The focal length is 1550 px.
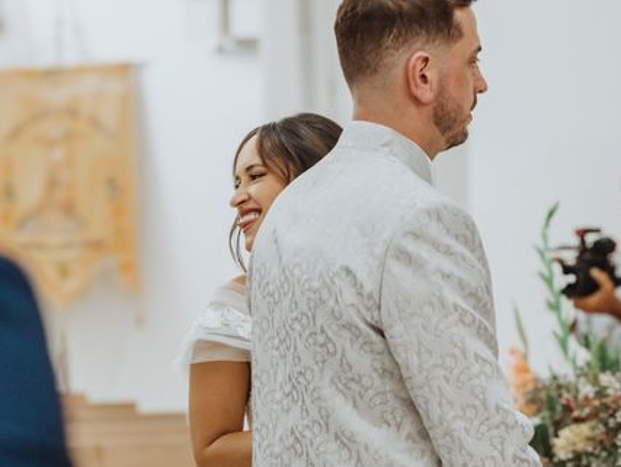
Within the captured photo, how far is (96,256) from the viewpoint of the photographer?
10.2 m

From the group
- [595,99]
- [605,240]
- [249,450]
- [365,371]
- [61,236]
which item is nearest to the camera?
[365,371]

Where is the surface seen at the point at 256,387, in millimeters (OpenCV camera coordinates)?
(-84, 242, 2432)

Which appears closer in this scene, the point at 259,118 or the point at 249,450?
the point at 249,450

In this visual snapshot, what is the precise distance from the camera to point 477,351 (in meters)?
2.19

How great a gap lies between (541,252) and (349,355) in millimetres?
1814

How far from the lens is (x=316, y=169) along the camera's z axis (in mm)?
2466

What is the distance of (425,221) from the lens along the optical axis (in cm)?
220

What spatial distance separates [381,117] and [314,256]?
0.90 feet

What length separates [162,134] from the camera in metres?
10.5

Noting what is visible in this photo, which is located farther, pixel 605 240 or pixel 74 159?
pixel 74 159

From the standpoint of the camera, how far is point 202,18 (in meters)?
10.1

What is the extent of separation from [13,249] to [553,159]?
4949 millimetres

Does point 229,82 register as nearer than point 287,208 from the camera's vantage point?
No

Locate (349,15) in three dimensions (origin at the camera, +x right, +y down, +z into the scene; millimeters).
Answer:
(62, -343, 2448)

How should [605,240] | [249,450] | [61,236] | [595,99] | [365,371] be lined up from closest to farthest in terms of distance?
[365,371] < [249,450] < [605,240] < [595,99] < [61,236]

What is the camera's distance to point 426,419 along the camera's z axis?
2181mm

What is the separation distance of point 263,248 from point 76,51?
27.5ft

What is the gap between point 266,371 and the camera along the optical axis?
2382 mm

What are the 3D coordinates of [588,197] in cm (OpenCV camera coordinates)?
(110, -14, 617)

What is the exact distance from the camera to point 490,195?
6.01 m

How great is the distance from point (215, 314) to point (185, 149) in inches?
302

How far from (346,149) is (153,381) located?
8377 millimetres
